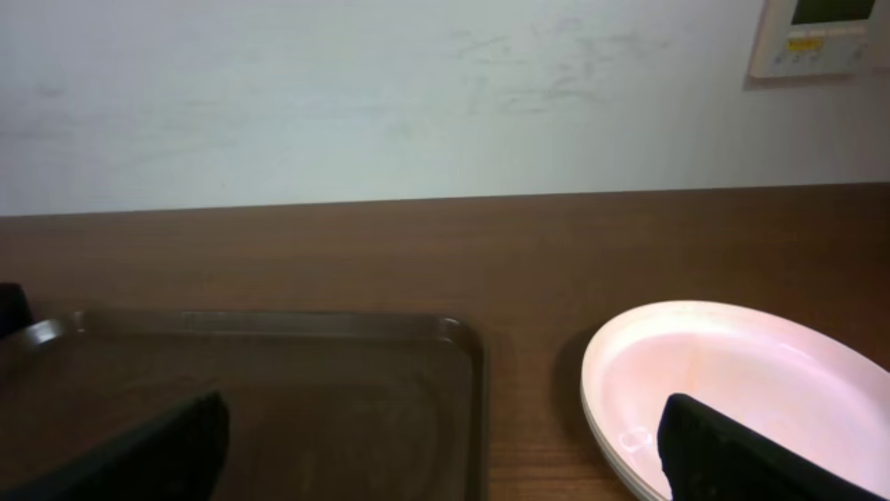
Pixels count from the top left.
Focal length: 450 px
> How far left/right must the TCP travel to sit in line with the pale plate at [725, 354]?
8.2 in right
> Range to the pale plate?
13.0 in
